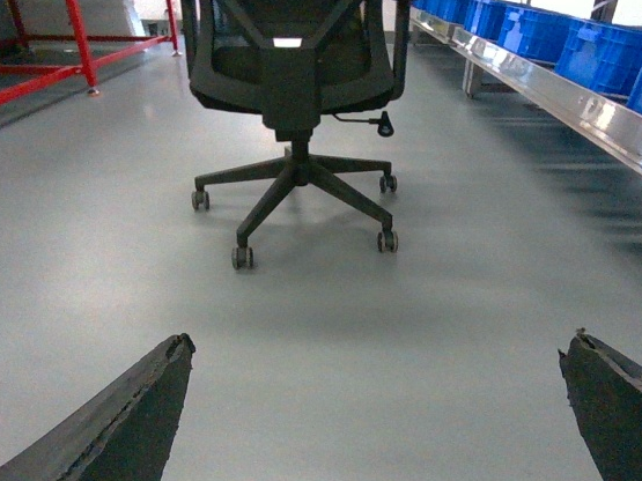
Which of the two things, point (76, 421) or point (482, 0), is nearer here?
point (76, 421)

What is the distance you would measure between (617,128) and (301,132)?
2.427 feet

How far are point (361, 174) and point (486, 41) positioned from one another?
0.827 meters

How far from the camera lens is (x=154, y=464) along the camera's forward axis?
0.289 feet

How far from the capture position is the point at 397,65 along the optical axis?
4.028ft

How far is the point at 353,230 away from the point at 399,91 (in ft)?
1.328

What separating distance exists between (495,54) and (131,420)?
2.025 meters

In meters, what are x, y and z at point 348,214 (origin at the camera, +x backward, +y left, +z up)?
(-1.426, -0.086, 0.080)

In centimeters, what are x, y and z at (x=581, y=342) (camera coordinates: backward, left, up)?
(-9.1, -5.2, -2.1)

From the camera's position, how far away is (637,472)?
75mm

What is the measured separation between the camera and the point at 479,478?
2.265 ft

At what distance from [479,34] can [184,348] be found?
2.306 meters

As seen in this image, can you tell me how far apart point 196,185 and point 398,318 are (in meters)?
0.791

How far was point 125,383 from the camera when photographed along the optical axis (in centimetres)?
8.4

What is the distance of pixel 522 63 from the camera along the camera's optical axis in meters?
1.570

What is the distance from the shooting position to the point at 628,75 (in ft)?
3.916

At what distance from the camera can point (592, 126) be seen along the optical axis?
45.37 inches

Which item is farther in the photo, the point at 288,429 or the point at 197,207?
the point at 197,207

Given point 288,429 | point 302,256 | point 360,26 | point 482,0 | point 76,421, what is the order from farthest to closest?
1. point 482,0
2. point 302,256
3. point 360,26
4. point 288,429
5. point 76,421

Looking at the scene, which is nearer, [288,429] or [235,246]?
[288,429]

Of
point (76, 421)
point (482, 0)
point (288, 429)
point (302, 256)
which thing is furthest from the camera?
point (482, 0)

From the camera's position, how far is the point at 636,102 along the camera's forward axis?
1.036 metres

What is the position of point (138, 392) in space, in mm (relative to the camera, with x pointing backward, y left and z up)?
(-82, 32, -27)
